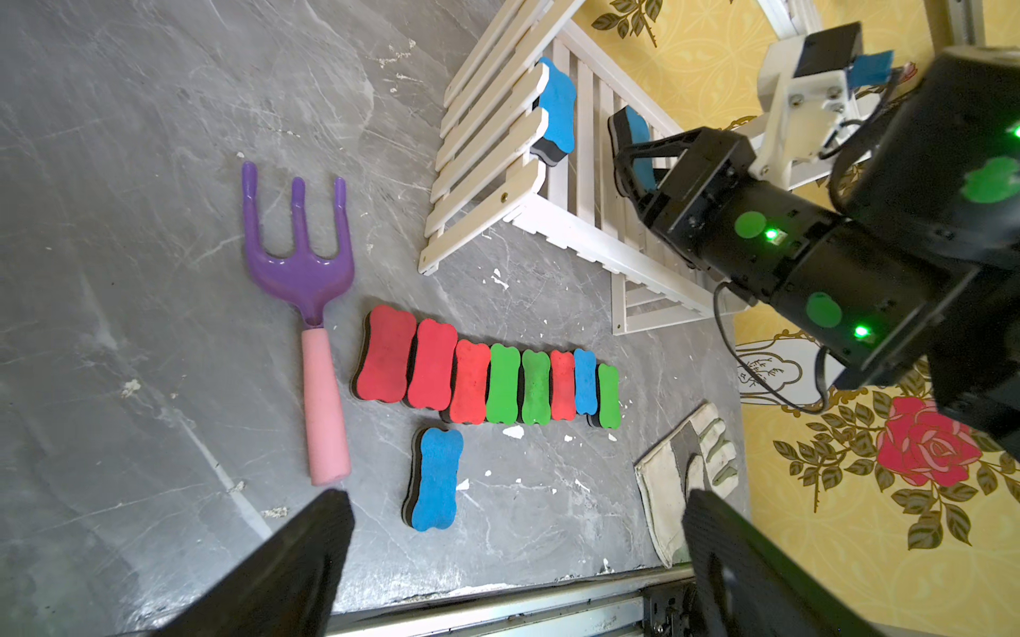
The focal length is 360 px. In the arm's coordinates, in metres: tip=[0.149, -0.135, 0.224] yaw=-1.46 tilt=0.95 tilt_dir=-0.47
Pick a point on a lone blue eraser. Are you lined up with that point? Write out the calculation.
Lone blue eraser: pixel (436, 478)
Spot straight below the gripper: (339, 452)
Gap right in the image ≈ 0.077 m
Gap up in the image ≈ -0.023 m
Image right, in the arm's axes = (cos(yaw), sin(yaw)) = (cos(-1.46), sin(-1.46)) = (0.111, -0.994)
Image up, in the arm's axes = (-sin(yaw), cos(yaw)) = (0.994, 0.111)
Move = gap right * image right + gap up * image up = 0.077 * (0.111, -0.994) + (-0.023) * (0.994, 0.111) = (-0.014, -0.079) m
Target = tip + move = (0.149, -0.135) + (-0.014, -0.079) = (0.135, -0.214) m
Length of the move = sqrt((-0.014)^2 + (-0.079)^2) = 0.080 m
Lined up (within 0.02 m)? 0.080 >= 0.02, so no
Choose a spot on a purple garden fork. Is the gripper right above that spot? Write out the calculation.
Purple garden fork: pixel (302, 259)
Spot straight below the gripper: (339, 452)
Gap right in the image ≈ -0.040 m
Gap up in the image ≈ 0.132 m
Image right, in the arm's axes = (cos(yaw), sin(yaw)) = (cos(-1.46), sin(-1.46)) = (0.111, -0.994)
Image up, in the arm's axes = (-sin(yaw), cos(yaw)) = (0.994, 0.111)
Move = gap right * image right + gap up * image up = -0.040 * (0.111, -0.994) + 0.132 * (0.994, 0.111) = (0.127, 0.054) m
Target = tip + move = (0.149, -0.135) + (0.127, 0.054) = (0.276, -0.081) m
Length of the move = sqrt(0.127^2 + 0.054^2) = 0.138 m
Lined up (within 0.02 m)? 0.138 >= 0.02, so no
